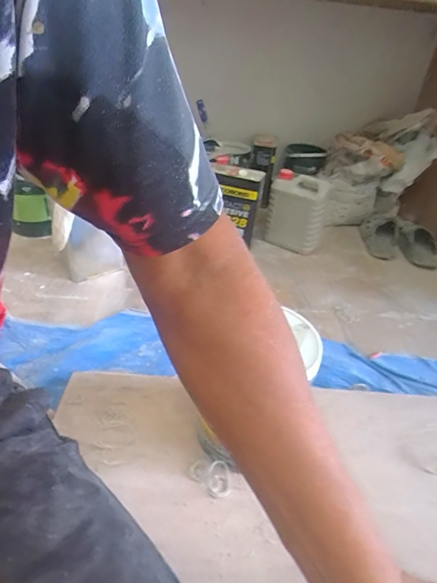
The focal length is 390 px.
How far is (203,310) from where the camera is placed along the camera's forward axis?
0.783 ft

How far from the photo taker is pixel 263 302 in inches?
9.41

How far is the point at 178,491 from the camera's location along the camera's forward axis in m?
0.575

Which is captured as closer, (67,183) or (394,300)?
(67,183)

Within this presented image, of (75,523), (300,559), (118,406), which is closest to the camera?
(300,559)

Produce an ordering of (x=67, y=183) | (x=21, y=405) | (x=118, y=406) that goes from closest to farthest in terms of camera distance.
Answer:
(x=67, y=183), (x=21, y=405), (x=118, y=406)

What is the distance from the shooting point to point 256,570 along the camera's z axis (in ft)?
1.647

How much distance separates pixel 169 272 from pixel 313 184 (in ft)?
3.433

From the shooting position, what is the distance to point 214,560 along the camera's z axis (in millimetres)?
510

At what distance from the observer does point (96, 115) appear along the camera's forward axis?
17.9 centimetres

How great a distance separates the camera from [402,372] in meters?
0.863

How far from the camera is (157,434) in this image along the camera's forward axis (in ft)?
2.113

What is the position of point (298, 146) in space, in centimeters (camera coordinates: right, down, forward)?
(31.0, -56.0, 150.2)

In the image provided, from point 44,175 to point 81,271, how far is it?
0.902m

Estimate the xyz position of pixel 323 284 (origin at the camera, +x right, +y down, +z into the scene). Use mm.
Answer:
(296, -19, 1094)

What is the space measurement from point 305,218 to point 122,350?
672mm

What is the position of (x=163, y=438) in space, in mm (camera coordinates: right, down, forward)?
(-91, 241, 639)

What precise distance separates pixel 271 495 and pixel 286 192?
1063mm

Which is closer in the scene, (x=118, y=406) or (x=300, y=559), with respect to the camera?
(x=300, y=559)

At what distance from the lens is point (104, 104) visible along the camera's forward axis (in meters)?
0.177

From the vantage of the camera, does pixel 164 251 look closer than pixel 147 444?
Yes

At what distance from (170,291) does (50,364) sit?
64.7 cm

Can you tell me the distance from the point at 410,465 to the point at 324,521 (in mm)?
531
